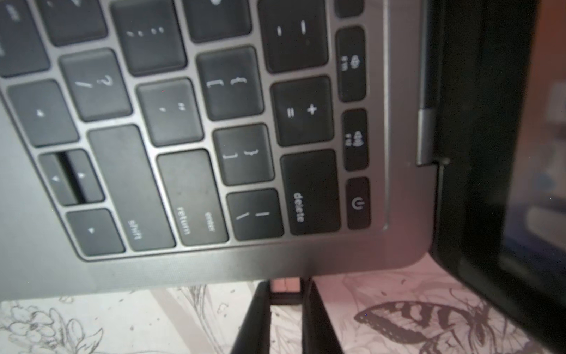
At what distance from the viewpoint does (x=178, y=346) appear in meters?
0.115

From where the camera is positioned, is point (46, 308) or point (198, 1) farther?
point (46, 308)

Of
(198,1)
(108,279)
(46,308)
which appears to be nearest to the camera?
(198,1)

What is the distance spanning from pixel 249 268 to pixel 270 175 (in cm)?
3.3

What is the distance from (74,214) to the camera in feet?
0.254

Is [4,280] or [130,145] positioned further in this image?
[4,280]

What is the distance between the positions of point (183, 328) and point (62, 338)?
0.060 meters

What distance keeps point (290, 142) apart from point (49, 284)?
0.332ft

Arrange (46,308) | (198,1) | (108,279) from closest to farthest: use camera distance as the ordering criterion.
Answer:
(198,1) < (108,279) < (46,308)

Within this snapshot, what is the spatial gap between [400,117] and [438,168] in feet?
0.062

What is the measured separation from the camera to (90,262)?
0.278ft

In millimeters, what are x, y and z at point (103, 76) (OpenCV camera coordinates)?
(-47, -25, 61)

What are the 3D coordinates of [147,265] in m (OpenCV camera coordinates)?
(-0.046, 0.028, 0.084)

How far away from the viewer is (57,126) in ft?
0.219

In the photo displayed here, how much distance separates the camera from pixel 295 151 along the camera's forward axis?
0.066m

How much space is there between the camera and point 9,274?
0.090 m

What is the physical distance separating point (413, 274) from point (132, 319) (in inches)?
4.75

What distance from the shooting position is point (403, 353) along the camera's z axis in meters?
0.108

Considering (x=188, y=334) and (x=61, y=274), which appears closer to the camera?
(x=61, y=274)

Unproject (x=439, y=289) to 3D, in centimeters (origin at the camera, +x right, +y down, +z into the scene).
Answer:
(6.1, 4.1, 9.5)

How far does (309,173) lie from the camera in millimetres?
68

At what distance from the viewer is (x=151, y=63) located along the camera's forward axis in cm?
6.0
